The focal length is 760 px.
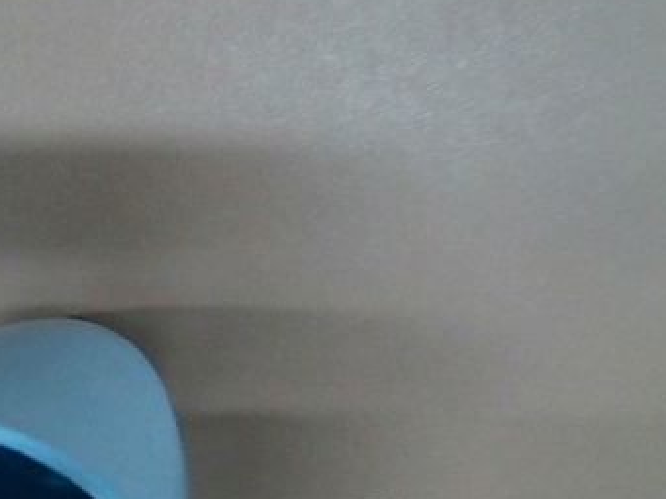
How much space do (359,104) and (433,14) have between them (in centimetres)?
2.9

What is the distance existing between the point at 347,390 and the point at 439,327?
0.100 ft

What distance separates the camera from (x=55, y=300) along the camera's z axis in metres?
0.20

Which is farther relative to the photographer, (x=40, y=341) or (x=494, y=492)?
(x=494, y=492)

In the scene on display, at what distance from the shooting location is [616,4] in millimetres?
202

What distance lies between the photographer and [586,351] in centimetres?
21.7

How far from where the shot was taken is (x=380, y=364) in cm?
21.1

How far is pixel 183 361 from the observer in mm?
204

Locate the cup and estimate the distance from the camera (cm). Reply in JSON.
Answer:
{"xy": [73, 409], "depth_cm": 12.6}

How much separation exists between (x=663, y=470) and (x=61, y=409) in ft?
0.58

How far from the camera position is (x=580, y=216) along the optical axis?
0.690 feet

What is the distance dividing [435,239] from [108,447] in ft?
0.37

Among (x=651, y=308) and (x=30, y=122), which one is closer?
(x=30, y=122)

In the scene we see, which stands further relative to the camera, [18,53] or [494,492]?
[494,492]

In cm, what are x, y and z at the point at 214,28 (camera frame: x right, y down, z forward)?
(-3.0, -5.6, 19.0)

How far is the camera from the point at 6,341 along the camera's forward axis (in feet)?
0.51

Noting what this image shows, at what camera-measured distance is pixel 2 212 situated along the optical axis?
19.0 cm

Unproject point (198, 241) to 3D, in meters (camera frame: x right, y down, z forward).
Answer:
(-0.036, -0.002, 0.199)
